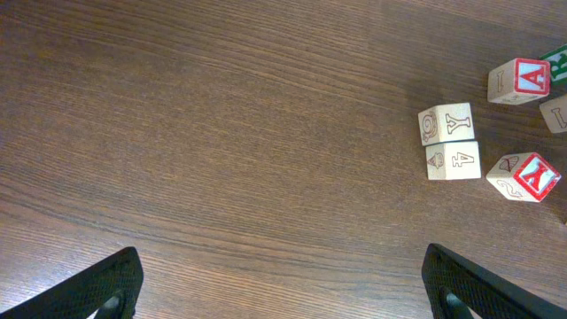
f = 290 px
breadth of the red-bordered block at (x=536, y=176) - 3 cm
